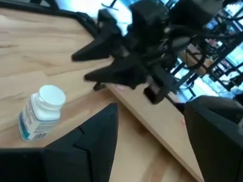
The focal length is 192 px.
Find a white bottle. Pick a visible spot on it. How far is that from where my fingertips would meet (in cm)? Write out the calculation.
Where the fingertips would meet: at (151, 111), depth ≈ 11.0 cm
White bottle: at (41, 113), depth ≈ 26.6 cm
Ahead = object depth − fingertip depth = 26.6 − 11.0 = 15.6 cm
Right of the fingertips ≈ -14.0 cm
Down from the fingertips ≈ 3.1 cm
Total distance = √(ahead² + right² + down²) = √(15.6² + (-14.0)² + 3.1²) = 21.2 cm
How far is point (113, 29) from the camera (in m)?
0.30
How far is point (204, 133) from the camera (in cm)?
8.2
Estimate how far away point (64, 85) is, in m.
0.43
